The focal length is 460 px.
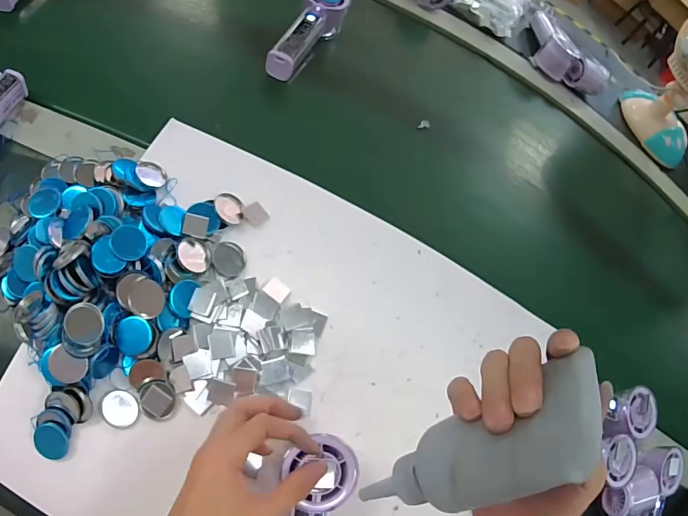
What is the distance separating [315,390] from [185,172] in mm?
229

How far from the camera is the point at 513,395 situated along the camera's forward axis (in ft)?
0.64

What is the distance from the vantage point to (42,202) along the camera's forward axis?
0.33 metres

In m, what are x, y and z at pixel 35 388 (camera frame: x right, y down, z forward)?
(-0.248, 0.103, 0.302)

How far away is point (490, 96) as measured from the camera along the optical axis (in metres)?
0.59

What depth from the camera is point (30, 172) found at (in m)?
0.36

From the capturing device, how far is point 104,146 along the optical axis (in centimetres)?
39.6

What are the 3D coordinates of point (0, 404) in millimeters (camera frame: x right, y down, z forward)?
(-279, 117, 287)

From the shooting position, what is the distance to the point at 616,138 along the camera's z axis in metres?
0.65

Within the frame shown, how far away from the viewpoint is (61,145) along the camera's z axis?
0.38 meters

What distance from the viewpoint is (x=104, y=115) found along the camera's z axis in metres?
0.82

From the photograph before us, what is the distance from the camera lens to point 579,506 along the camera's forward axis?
0.20m

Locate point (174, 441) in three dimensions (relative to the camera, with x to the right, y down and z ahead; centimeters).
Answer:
(-13.1, 14.5, 32.6)
